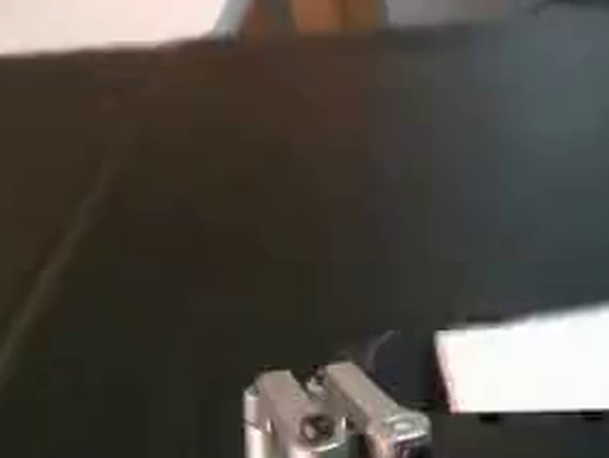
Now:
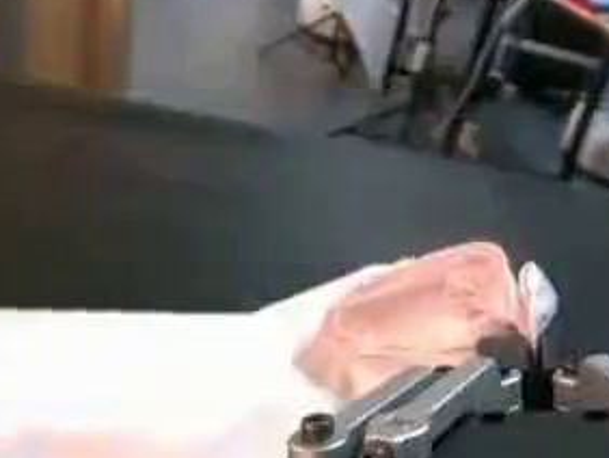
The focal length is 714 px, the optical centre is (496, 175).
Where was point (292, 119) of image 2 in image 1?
[496, 1]
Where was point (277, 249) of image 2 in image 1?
out of view
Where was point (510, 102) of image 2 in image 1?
out of view
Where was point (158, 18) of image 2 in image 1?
out of view
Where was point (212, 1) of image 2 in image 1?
out of view
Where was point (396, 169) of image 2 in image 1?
out of view
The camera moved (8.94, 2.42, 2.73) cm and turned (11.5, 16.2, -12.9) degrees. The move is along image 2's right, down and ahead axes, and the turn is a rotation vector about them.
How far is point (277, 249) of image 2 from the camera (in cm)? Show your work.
Match in image 1: out of view, so can't triangulate
Depth by eye ≈ 45.0 cm
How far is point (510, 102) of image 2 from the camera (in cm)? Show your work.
Match in image 1: out of view, so can't triangulate
Depth by eye ≈ 399.5 cm
